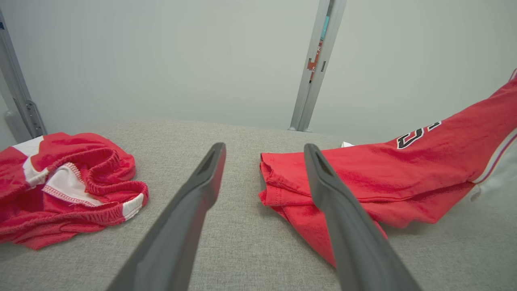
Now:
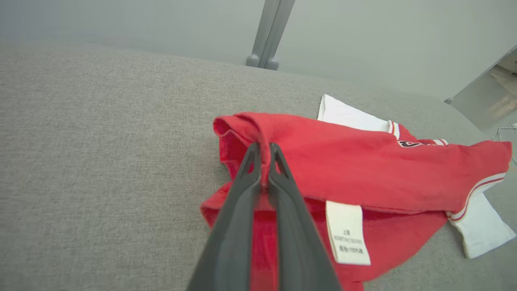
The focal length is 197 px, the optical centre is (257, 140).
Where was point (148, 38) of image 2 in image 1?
[215, 120]
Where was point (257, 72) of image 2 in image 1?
[298, 133]
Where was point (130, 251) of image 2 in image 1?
[236, 214]
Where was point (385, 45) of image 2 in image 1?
[402, 113]
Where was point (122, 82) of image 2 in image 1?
[218, 136]
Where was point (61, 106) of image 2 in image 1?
[188, 146]
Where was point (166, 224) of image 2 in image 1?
[254, 204]
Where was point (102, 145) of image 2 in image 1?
hidden
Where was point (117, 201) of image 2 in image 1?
[226, 190]
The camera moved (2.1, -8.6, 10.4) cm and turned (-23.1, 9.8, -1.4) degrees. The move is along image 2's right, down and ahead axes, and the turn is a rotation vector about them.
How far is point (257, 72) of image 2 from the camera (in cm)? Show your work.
Same point in image 1: (298, 133)
Lens distortion: small
With the camera's turn undone = (298, 133) rotated by (23.1, -9.8, 1.4) degrees = (267, 49)
Shift in y = 49 − 72 = -23 px
Pixels from centre = 49 − 140 = -91 px
Depth = (focal length × move down − pixels from centre × move ahead) ÷ shift = (197 × (-8.6) − (-91) × 10.4) ÷ (-23) = (-1694.2 − (-946.4)) ÷ (-23) = -747.8 ÷ (-23) = 32.5 cm
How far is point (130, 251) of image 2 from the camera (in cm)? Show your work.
Same point in image 1: (236, 214)
Lens distortion: small
With the camera's turn undone = (236, 214) rotated by (23.1, -9.8, 1.4) degrees = (202, 131)
Shift in y = 131 − 251 = -120 px
Pixels from centre = 131 − 140 = -9 px
Depth = (focal length × move down − pixels from centre × move ahead) ÷ shift = (197 × (-8.6) − (-9) × 10.4) ÷ (-120) = (-1694.2 − (-93.6)) ÷ (-120) = -1600.6 ÷ (-120) = 13.3 cm
